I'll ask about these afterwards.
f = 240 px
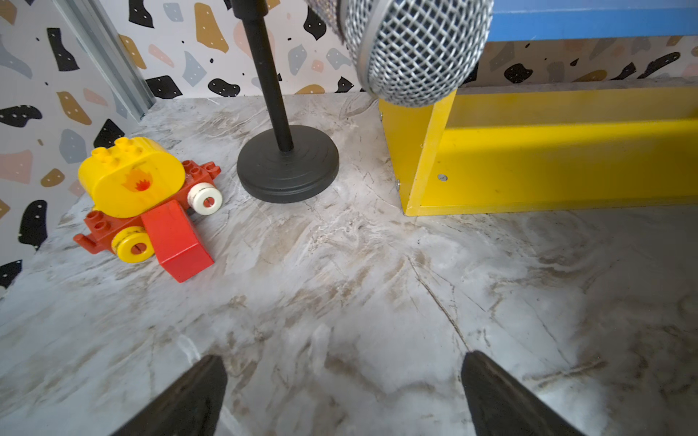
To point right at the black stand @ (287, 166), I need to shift two inches left and one inch up.
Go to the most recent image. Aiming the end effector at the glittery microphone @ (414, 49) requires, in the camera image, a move up.
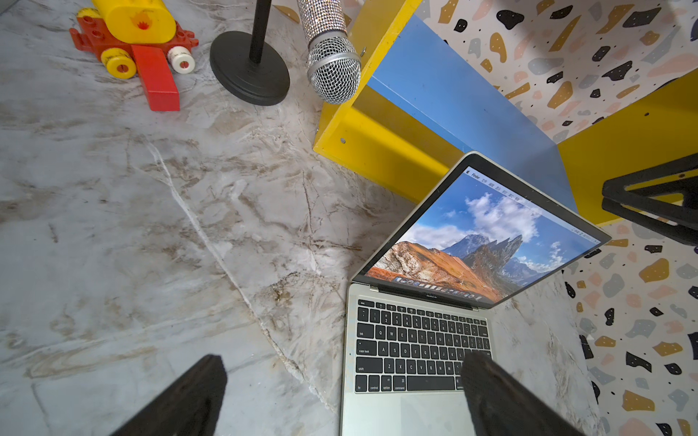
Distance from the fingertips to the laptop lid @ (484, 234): ten inches.
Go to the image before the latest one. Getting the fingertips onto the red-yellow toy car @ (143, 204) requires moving six inches left, one inch up and five inches forward.
